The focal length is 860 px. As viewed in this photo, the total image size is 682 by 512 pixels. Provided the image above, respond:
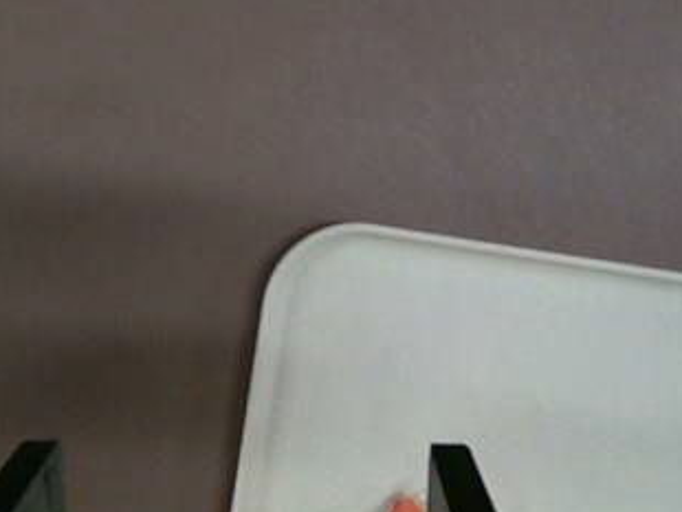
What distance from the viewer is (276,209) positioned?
0.317m

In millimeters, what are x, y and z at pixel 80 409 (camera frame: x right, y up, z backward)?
(-99, -58, -323)

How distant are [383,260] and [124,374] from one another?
10.7 cm

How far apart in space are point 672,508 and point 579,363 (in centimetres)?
6.9

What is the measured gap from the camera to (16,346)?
318 mm

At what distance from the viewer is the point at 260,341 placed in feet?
1.038

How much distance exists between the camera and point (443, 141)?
1.042ft

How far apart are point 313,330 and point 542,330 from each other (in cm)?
8.6

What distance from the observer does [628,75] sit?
12.54 inches

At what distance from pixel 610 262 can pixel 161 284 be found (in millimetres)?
168

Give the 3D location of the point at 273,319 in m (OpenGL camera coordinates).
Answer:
(-0.025, -0.023, -0.317)

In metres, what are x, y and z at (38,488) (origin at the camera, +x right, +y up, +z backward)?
(-0.050, -0.038, -0.142)

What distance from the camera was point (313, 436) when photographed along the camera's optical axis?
32.6 cm

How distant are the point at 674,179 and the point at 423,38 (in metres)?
0.109

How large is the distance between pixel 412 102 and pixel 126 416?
160mm

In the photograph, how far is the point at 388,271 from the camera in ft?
1.047

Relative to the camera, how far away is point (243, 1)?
0.307 meters

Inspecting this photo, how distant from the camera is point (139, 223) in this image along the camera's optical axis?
12.39 inches
